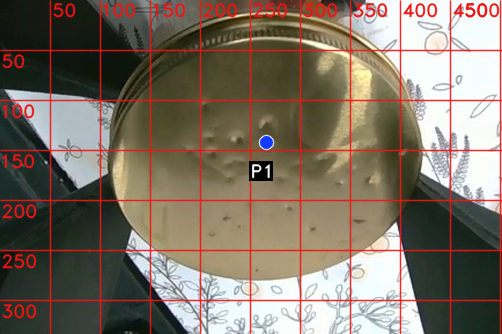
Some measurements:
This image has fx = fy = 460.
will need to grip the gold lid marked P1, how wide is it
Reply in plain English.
8.0 cm
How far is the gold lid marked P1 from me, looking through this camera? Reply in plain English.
11.3 cm from the camera.
